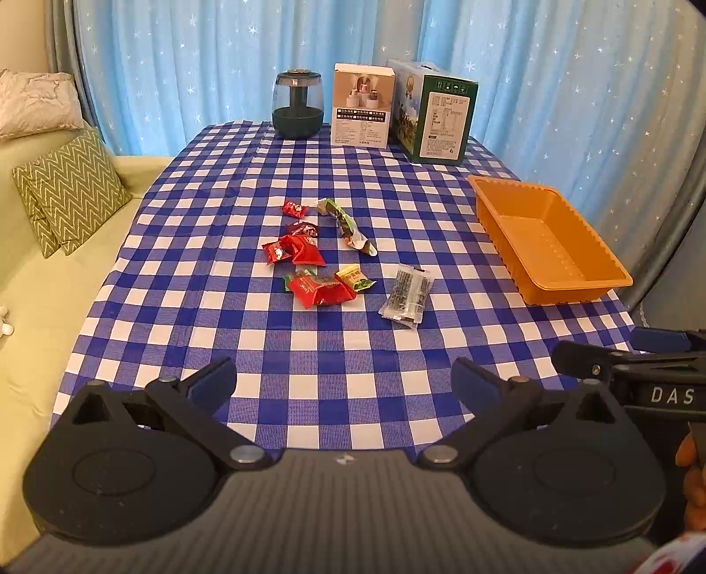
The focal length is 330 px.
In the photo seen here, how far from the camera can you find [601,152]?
819mm

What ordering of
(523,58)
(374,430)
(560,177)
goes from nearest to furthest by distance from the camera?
(374,430), (523,58), (560,177)

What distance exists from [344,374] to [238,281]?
0.593 feet

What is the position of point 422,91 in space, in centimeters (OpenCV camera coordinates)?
(15.6, -37.3, 56.7)

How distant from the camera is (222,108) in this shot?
39.81 inches

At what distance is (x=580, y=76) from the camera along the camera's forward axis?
66.4 centimetres

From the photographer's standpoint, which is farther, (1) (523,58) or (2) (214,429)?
(1) (523,58)

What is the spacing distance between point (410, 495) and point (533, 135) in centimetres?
113.0

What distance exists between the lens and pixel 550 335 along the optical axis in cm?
36.6

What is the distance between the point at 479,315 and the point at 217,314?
1.034 feet

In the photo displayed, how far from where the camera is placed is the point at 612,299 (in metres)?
0.419

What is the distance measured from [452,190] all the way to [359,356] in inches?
16.37

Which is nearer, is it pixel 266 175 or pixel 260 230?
pixel 260 230

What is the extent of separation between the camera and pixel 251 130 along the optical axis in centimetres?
78.7

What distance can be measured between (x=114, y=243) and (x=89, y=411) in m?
1.131

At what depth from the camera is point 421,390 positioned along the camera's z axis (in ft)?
1.020

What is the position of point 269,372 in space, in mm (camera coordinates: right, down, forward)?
(-74, 93, 315)

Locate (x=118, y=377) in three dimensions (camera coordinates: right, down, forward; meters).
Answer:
(-0.245, 0.106, 0.285)

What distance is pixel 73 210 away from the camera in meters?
0.862

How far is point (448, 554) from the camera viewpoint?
0.034 meters

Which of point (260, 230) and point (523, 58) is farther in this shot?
point (523, 58)

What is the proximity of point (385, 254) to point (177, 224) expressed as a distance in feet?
1.075

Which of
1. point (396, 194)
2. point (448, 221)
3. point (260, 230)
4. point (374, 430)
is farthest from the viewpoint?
point (396, 194)
